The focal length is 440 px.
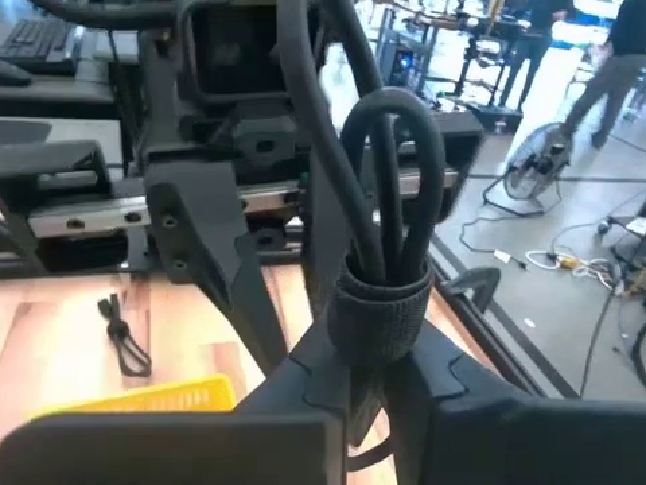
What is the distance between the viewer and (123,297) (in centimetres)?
51.5

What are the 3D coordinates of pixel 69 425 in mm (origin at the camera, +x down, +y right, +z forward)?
(15, -20, 34)

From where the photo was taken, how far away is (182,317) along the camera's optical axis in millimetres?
505

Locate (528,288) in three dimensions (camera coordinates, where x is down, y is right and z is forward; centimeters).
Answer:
(24.2, 106.8, 227.5)

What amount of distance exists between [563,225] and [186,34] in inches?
130.11

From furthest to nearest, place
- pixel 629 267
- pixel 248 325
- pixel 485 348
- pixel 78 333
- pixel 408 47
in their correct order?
pixel 408 47, pixel 629 267, pixel 485 348, pixel 78 333, pixel 248 325

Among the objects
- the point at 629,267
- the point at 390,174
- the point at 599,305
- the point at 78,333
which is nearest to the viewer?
the point at 390,174

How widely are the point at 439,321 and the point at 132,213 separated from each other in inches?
19.01

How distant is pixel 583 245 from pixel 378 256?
3.169 metres

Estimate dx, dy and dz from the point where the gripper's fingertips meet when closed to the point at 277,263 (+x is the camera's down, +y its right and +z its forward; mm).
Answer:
(11, -73, 510)

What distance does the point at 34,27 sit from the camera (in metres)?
1.115

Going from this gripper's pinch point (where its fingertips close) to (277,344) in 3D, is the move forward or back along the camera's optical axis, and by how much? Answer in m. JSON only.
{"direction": "forward", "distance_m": 0.026}

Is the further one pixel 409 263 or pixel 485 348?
pixel 485 348

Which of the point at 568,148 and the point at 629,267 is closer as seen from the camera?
the point at 629,267

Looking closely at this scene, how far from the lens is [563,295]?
2.270 meters

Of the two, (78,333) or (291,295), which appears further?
(291,295)

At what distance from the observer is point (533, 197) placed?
3181 millimetres

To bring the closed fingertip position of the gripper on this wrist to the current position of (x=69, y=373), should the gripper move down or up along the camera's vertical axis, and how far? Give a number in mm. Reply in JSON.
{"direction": "down", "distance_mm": 108}

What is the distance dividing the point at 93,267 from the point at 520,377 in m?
0.472

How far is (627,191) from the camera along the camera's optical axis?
3.693 meters

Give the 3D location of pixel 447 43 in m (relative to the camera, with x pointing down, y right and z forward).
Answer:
(-2.229, 1.399, 4.909)

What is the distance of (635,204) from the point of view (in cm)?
339.5

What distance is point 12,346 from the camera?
0.431 m

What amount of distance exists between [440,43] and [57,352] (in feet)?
17.601

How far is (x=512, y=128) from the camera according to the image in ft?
15.089

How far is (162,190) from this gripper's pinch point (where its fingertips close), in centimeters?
8.3
